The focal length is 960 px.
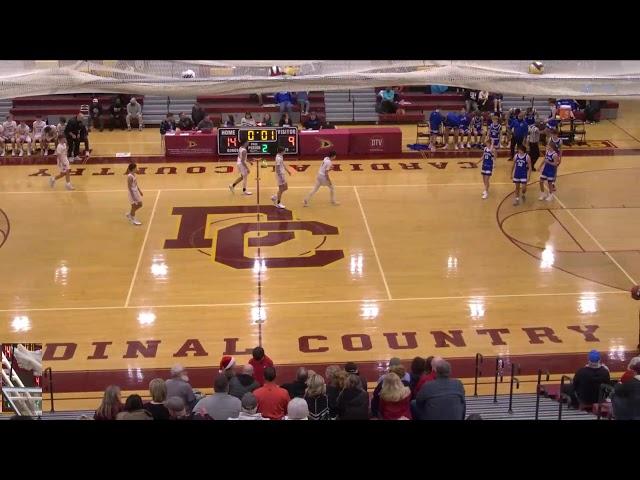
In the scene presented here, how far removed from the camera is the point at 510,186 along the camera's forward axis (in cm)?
2286

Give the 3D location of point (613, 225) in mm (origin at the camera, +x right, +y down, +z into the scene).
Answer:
(6118, -302, 19906)

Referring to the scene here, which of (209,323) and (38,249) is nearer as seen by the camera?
(209,323)

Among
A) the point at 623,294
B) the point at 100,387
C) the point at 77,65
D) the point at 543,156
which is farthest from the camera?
the point at 543,156

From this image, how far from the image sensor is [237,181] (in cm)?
2206

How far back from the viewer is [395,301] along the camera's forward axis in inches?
637

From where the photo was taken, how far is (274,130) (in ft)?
79.1

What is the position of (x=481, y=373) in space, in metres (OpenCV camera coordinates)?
(2.33, 1.92, 13.76)

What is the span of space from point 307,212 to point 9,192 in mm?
7264

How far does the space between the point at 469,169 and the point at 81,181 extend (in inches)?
385

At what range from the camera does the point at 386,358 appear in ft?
46.8

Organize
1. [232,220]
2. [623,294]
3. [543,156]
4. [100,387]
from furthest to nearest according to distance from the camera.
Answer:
[543,156] > [232,220] > [623,294] > [100,387]

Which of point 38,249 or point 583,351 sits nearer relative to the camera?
point 583,351

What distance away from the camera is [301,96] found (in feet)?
100.0

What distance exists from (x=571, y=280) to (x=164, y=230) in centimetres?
821

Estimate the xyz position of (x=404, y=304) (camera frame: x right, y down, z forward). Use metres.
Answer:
(1.42, 1.08, 16.06)

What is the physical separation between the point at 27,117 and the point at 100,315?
55.5 ft

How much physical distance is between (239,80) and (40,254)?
36.3 feet

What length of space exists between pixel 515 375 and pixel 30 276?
8.94 metres

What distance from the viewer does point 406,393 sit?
10.1 meters

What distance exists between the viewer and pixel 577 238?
1917 cm

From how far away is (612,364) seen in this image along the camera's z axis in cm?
1413

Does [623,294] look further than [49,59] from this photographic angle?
Yes
